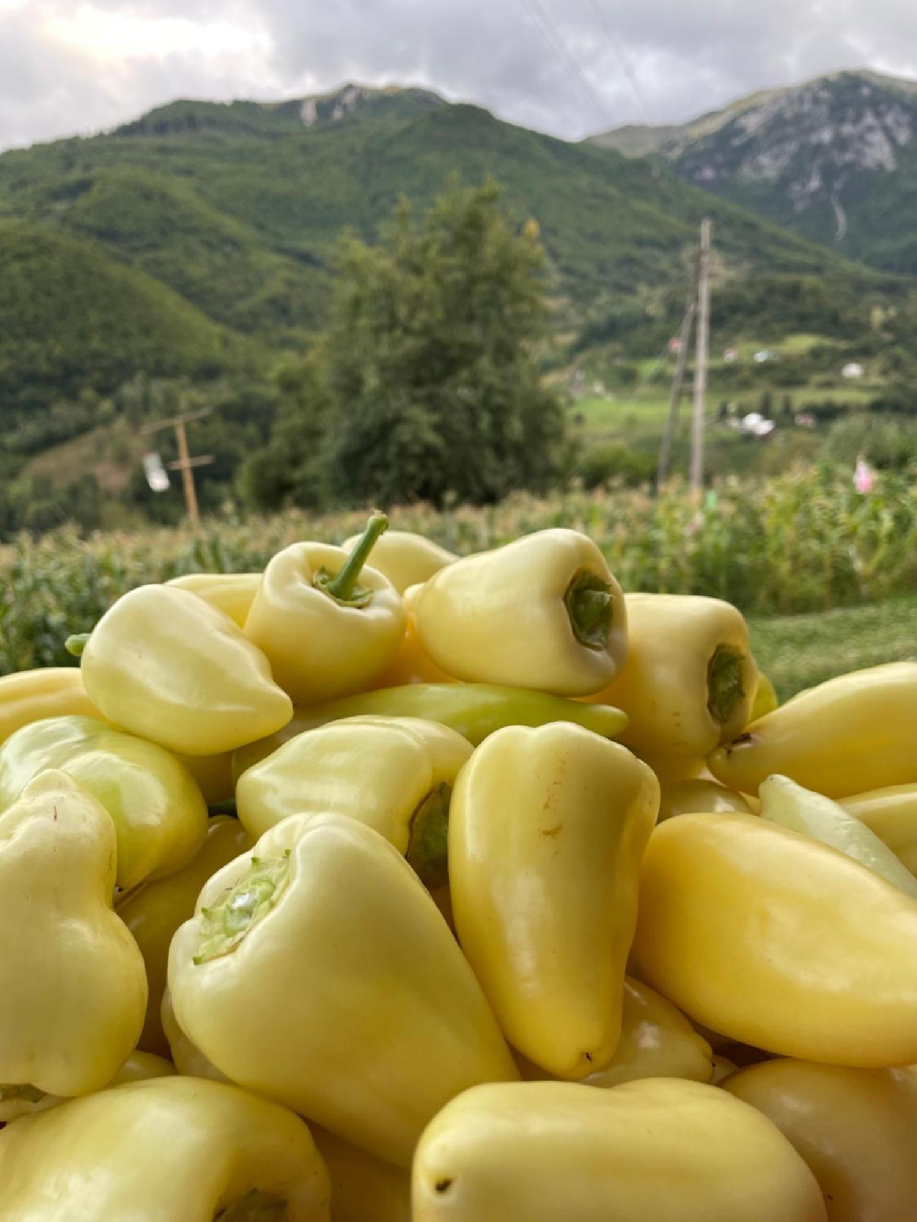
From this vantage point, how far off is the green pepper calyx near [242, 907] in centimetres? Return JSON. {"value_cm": 38.1}
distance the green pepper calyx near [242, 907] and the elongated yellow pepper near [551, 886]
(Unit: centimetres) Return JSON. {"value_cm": 9.0}
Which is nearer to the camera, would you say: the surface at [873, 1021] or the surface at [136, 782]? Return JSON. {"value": "surface at [873, 1021]"}
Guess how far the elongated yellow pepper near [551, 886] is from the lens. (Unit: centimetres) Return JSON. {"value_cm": 39.3}
